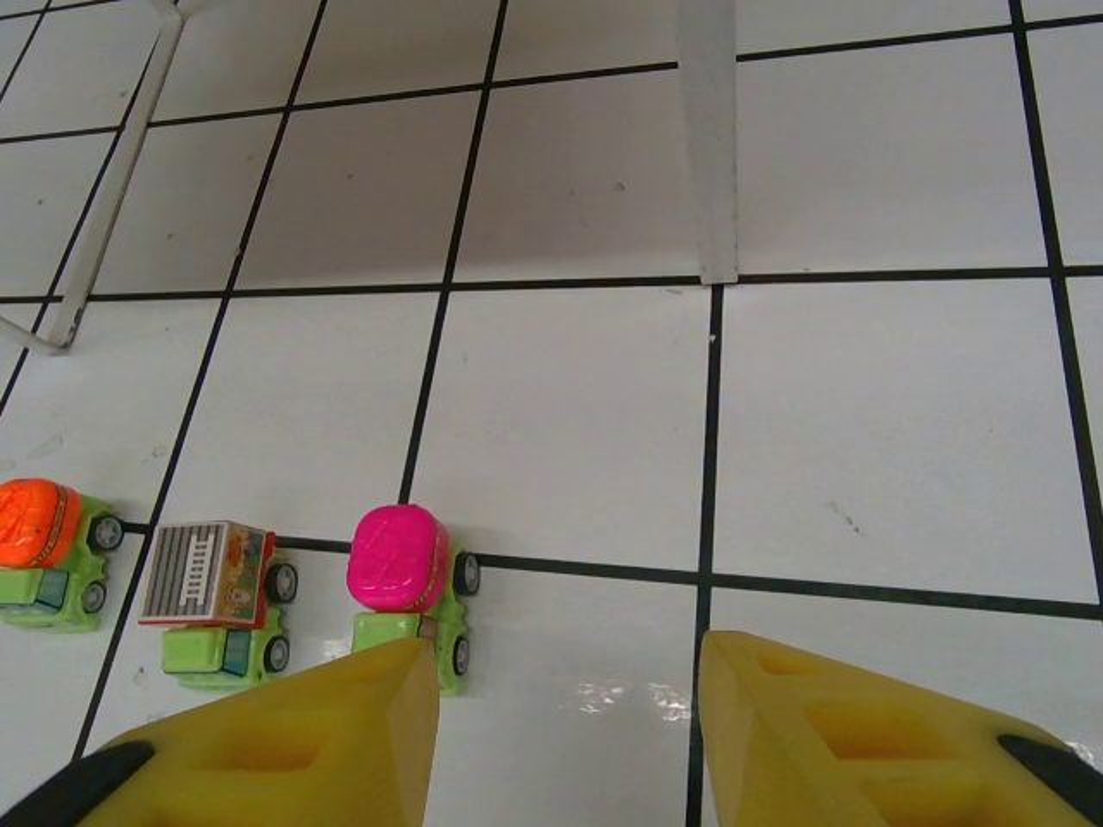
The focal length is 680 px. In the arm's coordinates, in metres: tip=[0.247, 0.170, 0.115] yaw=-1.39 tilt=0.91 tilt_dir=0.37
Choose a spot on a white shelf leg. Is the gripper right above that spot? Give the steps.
White shelf leg: pixel (707, 138)
Spot straight below the gripper: (660, 698)
Offset right in the picture ≈ 0.031 m
Offset up in the picture ≈ 0.123 m
Picture right, in the arm's axes = (cos(yaw), sin(yaw)) = (cos(-1.39), sin(-1.39)) = (0.180, -0.984)
Picture up, in the arm's axes = (-sin(yaw), cos(yaw)) = (0.984, 0.180)
Move = offset right · picture right + offset up · picture up = 0.031 · (0.180, -0.984) + 0.123 · (0.984, 0.180) = (0.127, -0.008) m
New position = tip + move = (0.247, 0.170) + (0.127, -0.008) = (0.374, 0.162) m
Distance to move = √(0.127² + (-0.008)²) = 0.127 m
Lined up (within 0.02 m)? 0.127 ≥ 0.02, so no
